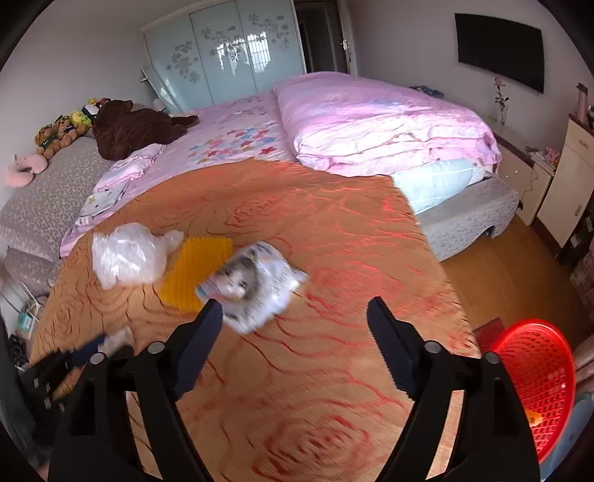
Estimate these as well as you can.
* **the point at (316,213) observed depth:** 10.5 in
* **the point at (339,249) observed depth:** 8.8 in
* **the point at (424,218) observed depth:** 27.6 in
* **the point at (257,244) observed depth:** 7.5 in
